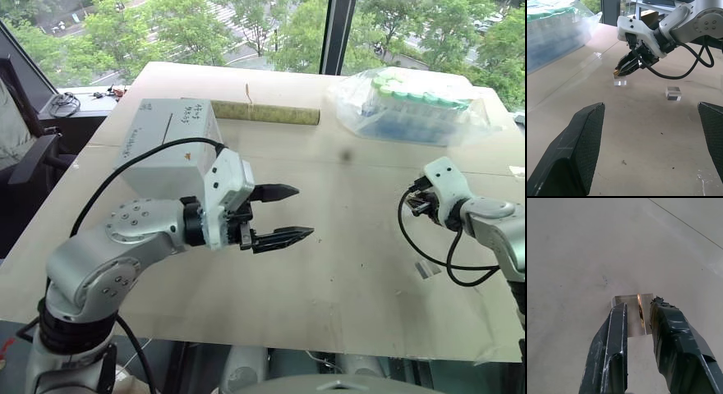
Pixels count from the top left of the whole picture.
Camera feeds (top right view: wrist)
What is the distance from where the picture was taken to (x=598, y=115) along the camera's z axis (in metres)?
0.09

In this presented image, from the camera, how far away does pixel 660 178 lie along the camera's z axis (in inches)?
8.50

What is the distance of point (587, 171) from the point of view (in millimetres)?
70

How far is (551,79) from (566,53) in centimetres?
13.6

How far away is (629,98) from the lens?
348 mm

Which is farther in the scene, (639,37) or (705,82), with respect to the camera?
(705,82)

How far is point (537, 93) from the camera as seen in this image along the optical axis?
1.145 ft

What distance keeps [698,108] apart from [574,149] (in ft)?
0.26

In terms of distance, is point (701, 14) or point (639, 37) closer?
point (701, 14)

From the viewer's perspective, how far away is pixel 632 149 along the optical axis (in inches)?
9.80

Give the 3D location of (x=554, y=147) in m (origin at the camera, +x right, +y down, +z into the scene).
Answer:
(-0.027, 0.019, 0.063)

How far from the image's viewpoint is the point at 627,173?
0.22 meters

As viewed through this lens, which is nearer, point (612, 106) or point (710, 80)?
point (612, 106)

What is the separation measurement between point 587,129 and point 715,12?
25.7 centimetres

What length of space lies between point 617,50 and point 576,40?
127mm

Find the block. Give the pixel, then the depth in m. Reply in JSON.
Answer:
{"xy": [619, 82], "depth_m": 0.382}

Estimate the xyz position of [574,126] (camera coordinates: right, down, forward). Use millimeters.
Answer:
(-22, 12, 70)

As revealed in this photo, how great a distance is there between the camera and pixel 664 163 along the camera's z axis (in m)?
0.23
